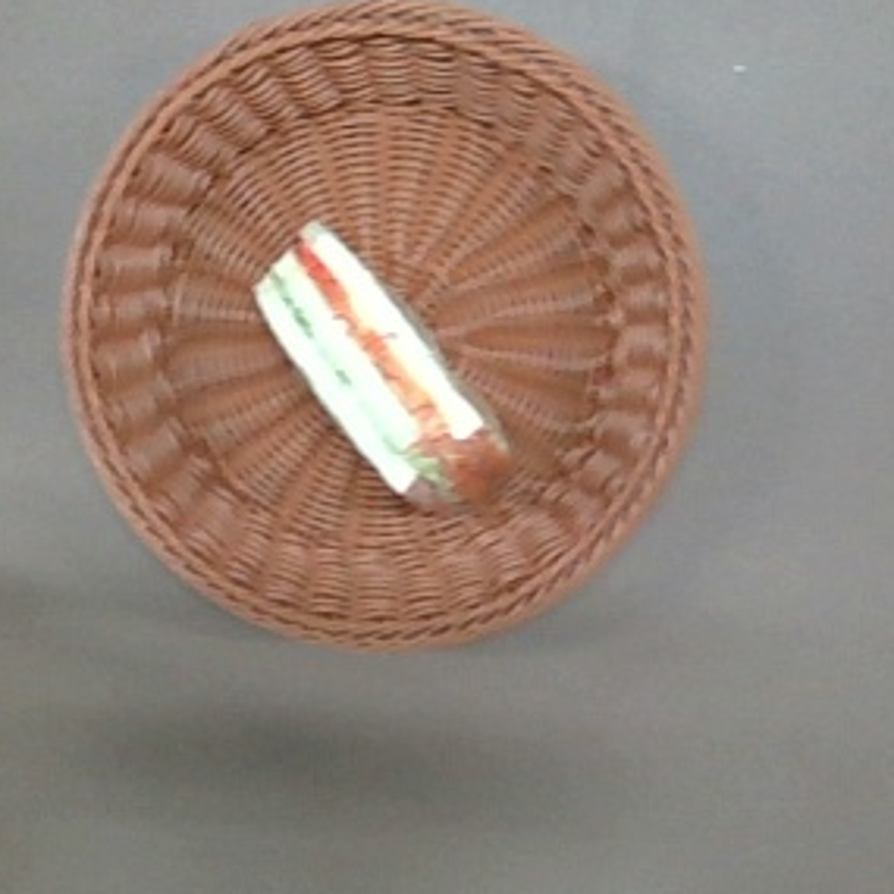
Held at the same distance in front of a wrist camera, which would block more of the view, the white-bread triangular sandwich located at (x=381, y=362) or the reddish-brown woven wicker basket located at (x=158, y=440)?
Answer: The reddish-brown woven wicker basket
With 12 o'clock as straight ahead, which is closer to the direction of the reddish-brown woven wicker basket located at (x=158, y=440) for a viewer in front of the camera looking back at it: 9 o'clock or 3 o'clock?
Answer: 3 o'clock
